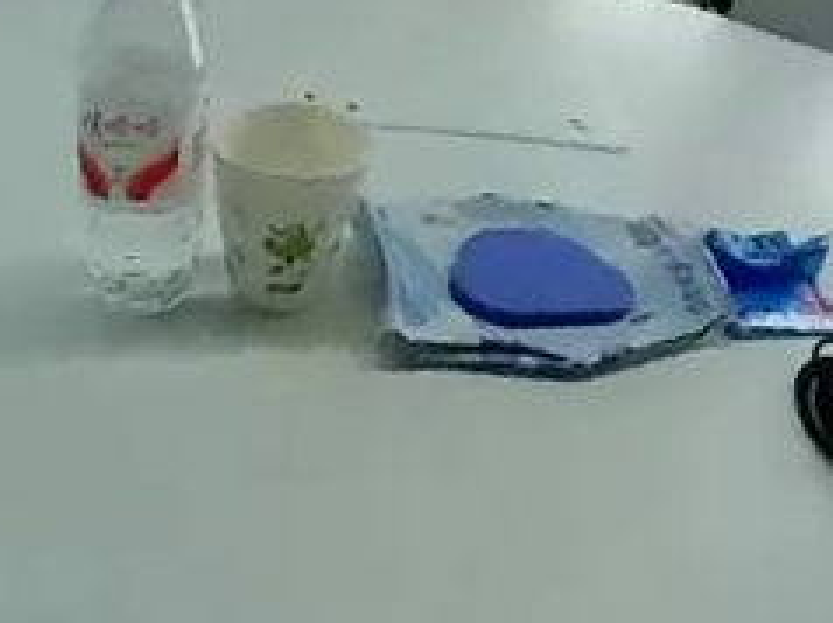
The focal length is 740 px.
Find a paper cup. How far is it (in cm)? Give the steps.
Location: (302, 218)
Edge pixels: (218, 206), (355, 206)
Apparent size = 355 - 218 = 137 px
True size ≈ 6.0 cm
Distance from the camera = focal length * true size / apparent size = 740 * 6.0 / 137 = 32.4 cm
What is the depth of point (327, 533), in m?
0.270
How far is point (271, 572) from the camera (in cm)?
25.2
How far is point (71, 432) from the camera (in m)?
0.265
